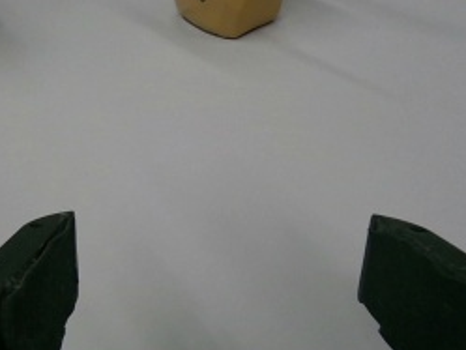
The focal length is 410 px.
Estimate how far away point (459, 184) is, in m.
0.195
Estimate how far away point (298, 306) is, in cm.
16.2
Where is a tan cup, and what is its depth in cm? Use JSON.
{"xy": [227, 6], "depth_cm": 28.2}
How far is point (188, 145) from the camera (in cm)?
22.9
